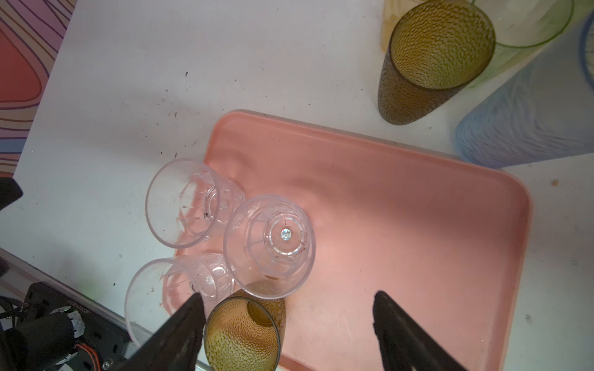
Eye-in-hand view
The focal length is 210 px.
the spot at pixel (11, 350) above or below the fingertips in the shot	below
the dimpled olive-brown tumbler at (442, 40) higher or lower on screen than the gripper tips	higher
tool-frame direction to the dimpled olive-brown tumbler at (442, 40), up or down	up
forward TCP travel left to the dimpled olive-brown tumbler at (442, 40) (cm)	16.5
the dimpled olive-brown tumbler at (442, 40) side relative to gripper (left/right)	right
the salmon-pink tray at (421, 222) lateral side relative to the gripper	right
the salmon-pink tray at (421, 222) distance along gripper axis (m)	0.139
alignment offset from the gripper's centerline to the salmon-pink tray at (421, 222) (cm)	right by 15.7 and down by 5.7
